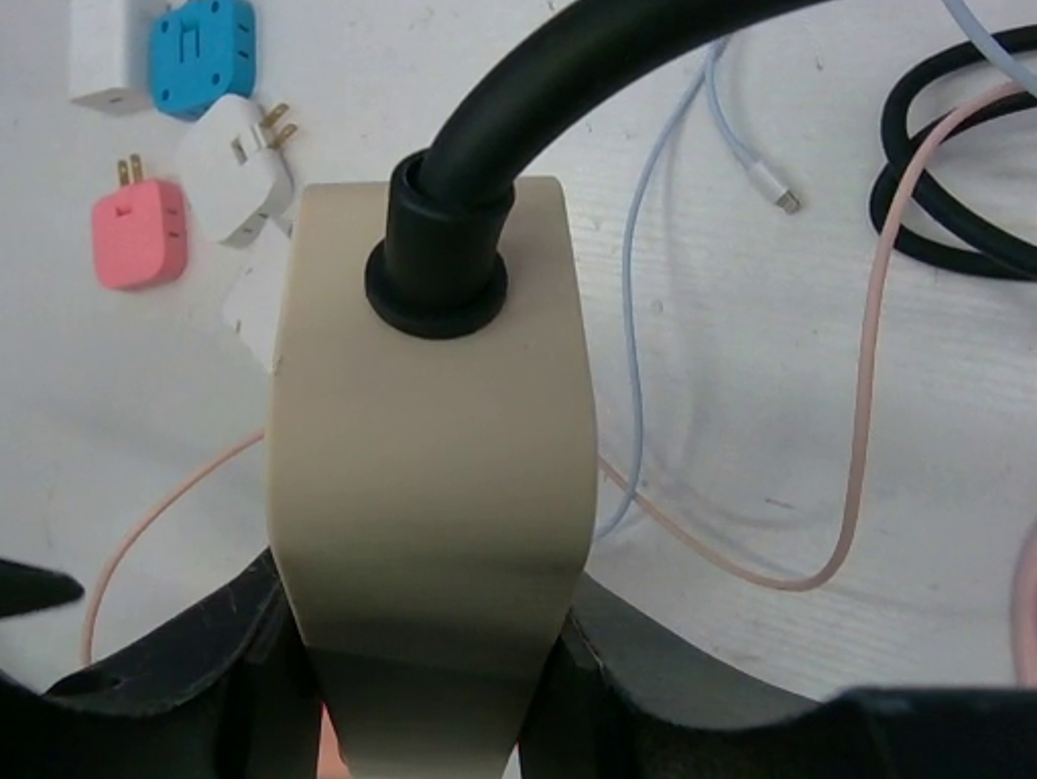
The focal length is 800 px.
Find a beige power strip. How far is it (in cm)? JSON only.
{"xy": [432, 464], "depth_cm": 7.6}
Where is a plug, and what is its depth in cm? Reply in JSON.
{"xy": [200, 43], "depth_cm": 40.6}
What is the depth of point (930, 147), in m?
0.233
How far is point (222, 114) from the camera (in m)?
0.401
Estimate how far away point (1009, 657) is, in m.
0.243
